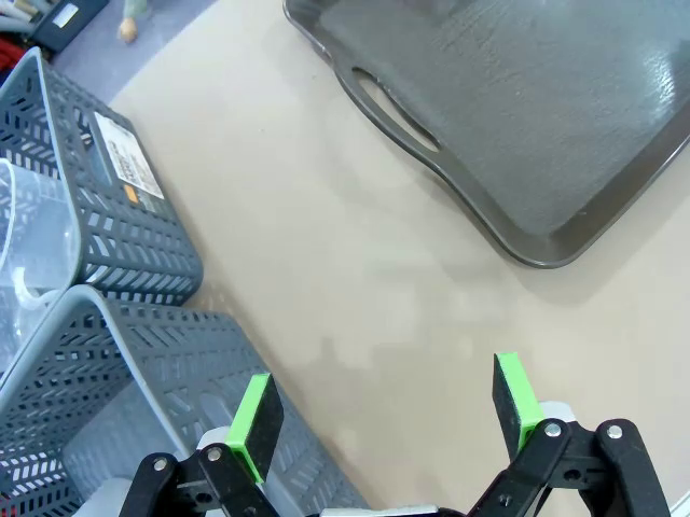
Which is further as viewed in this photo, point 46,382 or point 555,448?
point 46,382

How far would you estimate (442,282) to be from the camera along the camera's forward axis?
0.241 metres

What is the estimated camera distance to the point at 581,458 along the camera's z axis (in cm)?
8.0

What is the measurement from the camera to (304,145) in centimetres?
27.1

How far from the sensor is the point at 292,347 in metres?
0.260

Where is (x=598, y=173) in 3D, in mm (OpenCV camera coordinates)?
(166, -60, 217)

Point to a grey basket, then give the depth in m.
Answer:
(119,232), 0.195 m

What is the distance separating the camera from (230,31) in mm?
301

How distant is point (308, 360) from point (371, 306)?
56 mm

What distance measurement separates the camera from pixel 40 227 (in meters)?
0.211

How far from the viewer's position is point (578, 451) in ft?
0.268

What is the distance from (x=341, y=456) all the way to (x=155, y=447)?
15.8 cm

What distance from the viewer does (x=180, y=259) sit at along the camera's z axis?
0.254m

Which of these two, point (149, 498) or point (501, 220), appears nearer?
point (149, 498)

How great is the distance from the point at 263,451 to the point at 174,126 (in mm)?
289

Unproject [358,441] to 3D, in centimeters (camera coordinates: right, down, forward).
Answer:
(0.7, 11.8, 24.3)

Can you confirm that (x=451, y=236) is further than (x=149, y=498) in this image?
Yes

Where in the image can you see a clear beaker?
(26, 252)

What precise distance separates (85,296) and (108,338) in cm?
6.4
